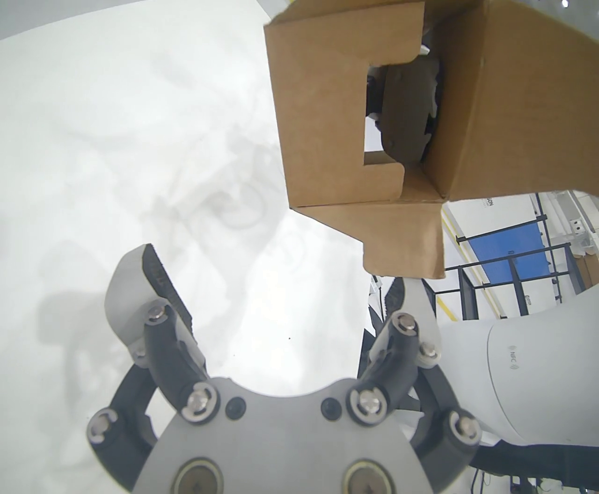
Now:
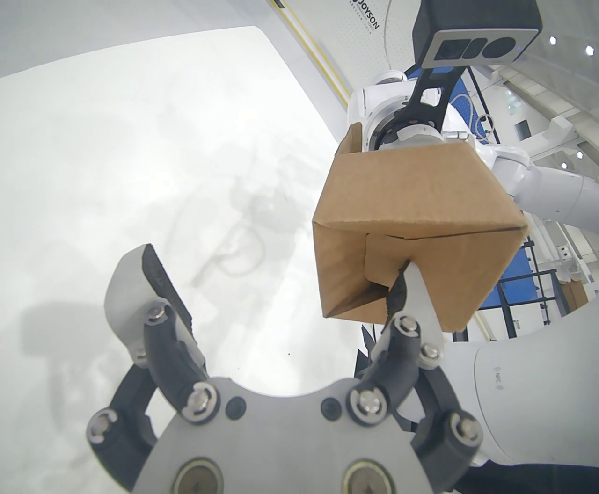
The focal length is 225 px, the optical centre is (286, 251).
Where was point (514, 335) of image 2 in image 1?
[525, 312]
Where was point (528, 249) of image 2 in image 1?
[540, 223]
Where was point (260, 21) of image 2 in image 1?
out of view
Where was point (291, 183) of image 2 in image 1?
hidden
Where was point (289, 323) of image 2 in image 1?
[290, 308]
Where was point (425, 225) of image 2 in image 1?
moved
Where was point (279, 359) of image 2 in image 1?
[280, 344]
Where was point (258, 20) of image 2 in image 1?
out of view
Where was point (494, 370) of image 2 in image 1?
[509, 350]
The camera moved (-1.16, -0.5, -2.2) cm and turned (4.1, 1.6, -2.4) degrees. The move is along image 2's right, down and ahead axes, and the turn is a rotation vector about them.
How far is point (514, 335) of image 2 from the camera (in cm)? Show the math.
In image 1: (525, 312)
Lens distortion: too large to triangulate
Depth by eye ≈ 142.5 cm
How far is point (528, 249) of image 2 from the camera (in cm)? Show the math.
In image 1: (540, 223)
Lens distortion: too large to triangulate
Depth by eye ≈ 276.5 cm
